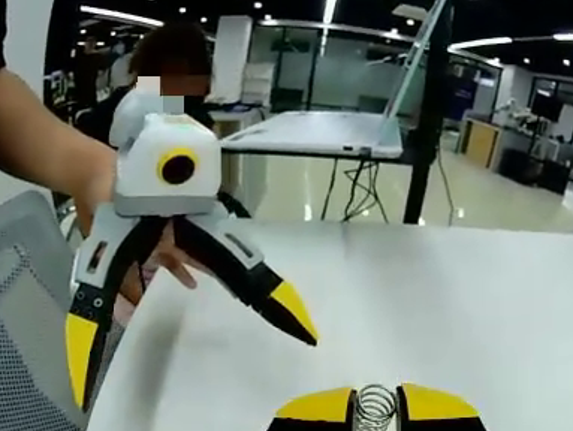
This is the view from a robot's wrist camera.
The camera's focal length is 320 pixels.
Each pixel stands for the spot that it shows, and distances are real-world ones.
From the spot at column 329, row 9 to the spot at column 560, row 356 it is 581.6 cm.
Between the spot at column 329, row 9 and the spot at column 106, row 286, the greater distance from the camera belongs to the spot at column 329, row 9.
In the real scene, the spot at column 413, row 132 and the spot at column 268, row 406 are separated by 52.0 cm, point to point.
